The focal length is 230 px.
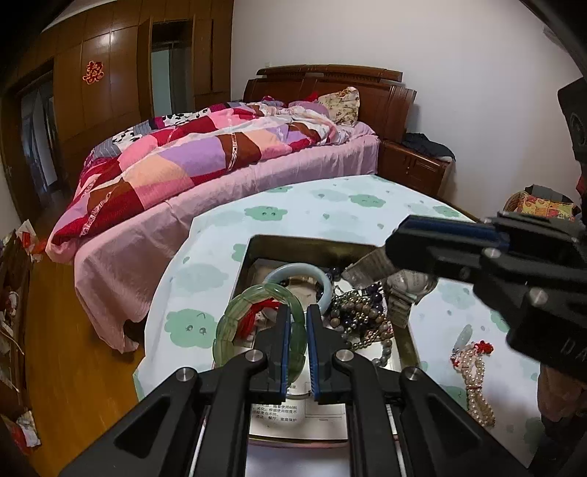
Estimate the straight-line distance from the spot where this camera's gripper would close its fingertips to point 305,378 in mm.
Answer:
78

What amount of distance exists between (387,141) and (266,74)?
172.2 cm

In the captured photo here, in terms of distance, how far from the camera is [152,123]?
1.37 metres

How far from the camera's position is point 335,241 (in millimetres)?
241

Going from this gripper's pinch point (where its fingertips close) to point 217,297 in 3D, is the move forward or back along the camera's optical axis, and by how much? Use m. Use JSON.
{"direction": "forward", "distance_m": 0.092}

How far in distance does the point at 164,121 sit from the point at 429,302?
6.931ft

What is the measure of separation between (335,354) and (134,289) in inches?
31.61

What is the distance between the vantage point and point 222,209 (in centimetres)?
34.9

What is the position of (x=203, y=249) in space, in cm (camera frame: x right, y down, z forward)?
(-12.1, -0.5, 27.7)

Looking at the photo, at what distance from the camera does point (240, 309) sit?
13.1 centimetres

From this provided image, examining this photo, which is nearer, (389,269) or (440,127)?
(389,269)

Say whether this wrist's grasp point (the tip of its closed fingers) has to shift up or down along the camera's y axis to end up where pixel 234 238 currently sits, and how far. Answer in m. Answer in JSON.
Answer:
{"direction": "up", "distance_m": 0.054}

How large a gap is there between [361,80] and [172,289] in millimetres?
2025

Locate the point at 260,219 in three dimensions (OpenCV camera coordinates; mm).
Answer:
(-52, -50, 333)

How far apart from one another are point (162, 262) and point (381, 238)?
692 mm

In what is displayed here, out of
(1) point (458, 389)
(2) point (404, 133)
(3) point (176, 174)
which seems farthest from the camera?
(2) point (404, 133)

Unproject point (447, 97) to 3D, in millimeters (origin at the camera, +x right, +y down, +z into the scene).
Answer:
(1176, -1206, 1133)

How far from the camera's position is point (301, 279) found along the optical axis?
0.25 metres

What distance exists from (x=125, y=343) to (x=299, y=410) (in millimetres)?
861

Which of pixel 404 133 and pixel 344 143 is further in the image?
pixel 404 133

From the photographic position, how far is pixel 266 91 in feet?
6.70

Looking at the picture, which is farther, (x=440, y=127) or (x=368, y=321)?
(x=440, y=127)

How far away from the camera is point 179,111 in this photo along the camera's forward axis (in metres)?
2.65

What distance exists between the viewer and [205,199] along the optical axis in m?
0.73

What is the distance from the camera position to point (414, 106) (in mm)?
1375

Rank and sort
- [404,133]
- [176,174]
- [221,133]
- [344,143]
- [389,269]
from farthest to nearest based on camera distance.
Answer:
1. [404,133]
2. [344,143]
3. [221,133]
4. [176,174]
5. [389,269]

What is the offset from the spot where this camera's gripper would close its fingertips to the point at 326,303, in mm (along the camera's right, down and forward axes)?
(28, 11, 68)
